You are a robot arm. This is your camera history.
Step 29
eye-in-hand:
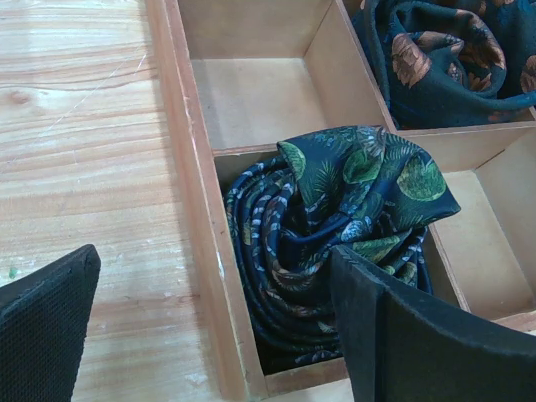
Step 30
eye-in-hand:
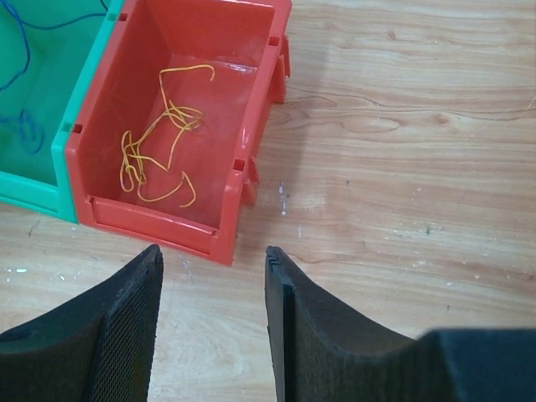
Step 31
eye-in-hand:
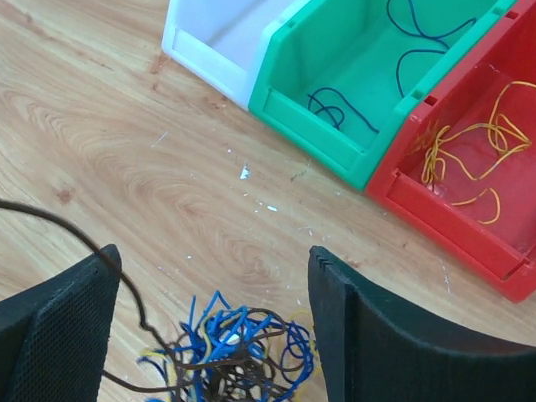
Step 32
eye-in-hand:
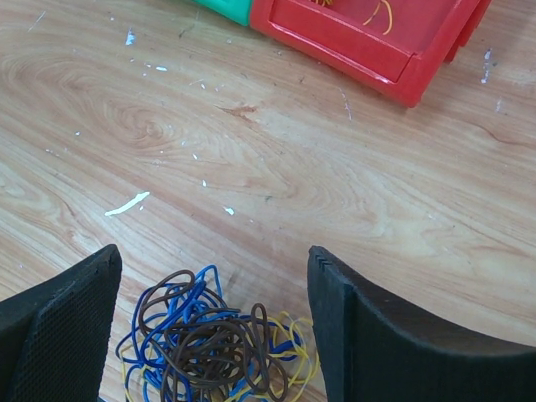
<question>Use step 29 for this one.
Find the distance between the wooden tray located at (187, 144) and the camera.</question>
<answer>approximately 17.3 cm</answer>
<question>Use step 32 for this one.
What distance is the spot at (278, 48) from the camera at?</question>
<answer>approximately 30.7 cm</answer>
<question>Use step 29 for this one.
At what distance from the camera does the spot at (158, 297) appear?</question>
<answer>approximately 18.3 cm</answer>
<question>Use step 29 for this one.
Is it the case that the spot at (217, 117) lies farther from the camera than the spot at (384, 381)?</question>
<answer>yes</answer>
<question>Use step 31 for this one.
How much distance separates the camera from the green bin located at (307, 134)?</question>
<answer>approximately 33.8 cm</answer>
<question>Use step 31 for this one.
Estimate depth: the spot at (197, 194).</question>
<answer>approximately 37.3 cm</answer>
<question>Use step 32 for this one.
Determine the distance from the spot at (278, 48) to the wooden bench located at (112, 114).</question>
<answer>approximately 13.0 cm</answer>
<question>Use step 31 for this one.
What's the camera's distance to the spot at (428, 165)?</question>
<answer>approximately 32.9 cm</answer>
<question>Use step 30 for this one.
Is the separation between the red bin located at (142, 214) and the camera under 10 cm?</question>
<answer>no</answer>
